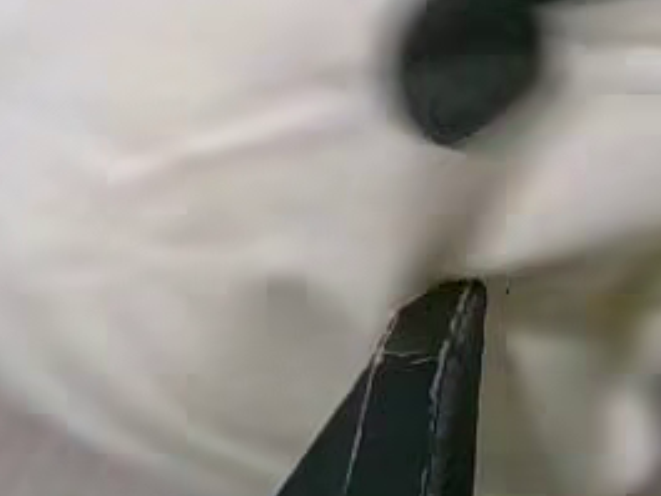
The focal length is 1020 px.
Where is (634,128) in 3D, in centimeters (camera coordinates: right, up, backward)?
(2.7, 1.1, -8.8)

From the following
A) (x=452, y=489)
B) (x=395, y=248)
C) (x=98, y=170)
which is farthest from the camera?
(x=98, y=170)

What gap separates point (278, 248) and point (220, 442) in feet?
0.10

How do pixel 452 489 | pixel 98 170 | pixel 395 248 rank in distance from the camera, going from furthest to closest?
pixel 98 170
pixel 395 248
pixel 452 489

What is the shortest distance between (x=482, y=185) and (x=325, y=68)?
20mm

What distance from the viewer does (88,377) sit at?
0.454ft

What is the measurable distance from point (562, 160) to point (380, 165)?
19 mm

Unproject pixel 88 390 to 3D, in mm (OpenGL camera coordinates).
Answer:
(-30, -18, -140)

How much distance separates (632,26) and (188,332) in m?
0.06

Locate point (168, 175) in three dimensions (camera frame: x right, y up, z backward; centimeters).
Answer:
(-1.7, 0.8, -11.8)

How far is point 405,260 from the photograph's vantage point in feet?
0.34

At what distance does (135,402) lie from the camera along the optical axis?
13.5cm

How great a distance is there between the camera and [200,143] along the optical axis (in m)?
0.11

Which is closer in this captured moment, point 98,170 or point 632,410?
point 632,410

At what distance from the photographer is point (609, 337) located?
101mm

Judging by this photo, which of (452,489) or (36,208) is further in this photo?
(36,208)

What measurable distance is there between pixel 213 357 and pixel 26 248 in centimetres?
3.0

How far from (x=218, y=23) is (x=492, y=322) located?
0.04m

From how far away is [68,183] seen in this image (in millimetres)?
129

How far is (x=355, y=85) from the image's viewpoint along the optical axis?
10.1cm

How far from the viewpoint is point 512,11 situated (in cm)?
8.9

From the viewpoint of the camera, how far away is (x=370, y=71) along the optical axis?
0.328 feet
